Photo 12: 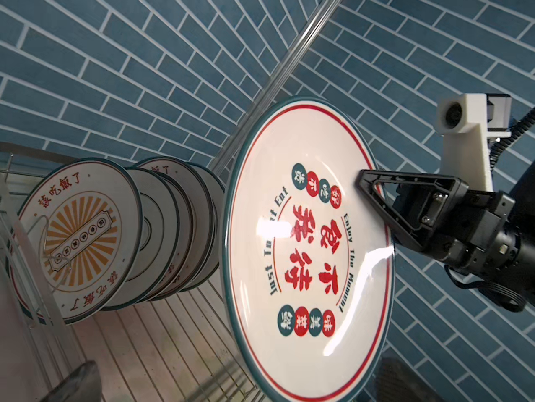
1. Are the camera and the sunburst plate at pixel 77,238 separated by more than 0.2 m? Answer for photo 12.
Yep.
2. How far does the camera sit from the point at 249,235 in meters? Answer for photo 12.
About 0.155 m.
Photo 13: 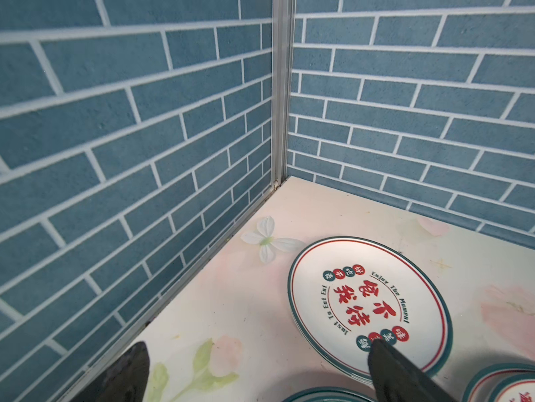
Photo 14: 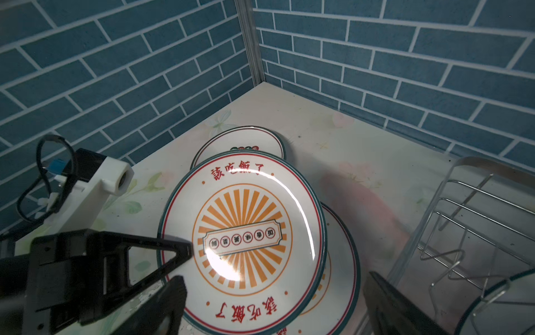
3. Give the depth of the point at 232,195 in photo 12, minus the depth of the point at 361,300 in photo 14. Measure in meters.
-0.093 m.
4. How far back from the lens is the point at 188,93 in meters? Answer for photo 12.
About 0.665 m.
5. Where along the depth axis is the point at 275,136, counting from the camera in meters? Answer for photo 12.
About 0.182 m.
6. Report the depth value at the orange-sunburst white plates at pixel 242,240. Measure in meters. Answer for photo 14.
About 0.204 m.
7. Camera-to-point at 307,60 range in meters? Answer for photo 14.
About 0.494 m.
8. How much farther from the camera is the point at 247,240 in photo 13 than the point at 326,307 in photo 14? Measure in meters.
0.173 m.
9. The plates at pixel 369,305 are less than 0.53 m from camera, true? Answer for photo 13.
Yep.
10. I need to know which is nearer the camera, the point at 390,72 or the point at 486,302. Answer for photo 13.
The point at 486,302.
